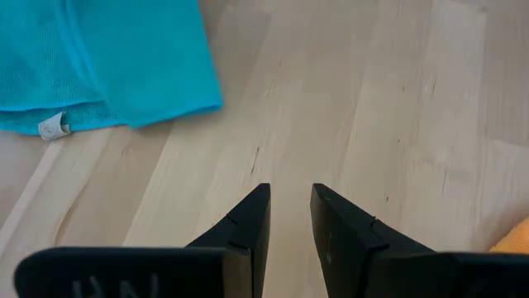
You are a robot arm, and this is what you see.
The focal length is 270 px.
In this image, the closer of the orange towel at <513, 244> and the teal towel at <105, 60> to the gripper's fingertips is the orange towel.
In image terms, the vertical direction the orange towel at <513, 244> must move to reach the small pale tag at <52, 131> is up.
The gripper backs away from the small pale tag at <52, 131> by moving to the right.
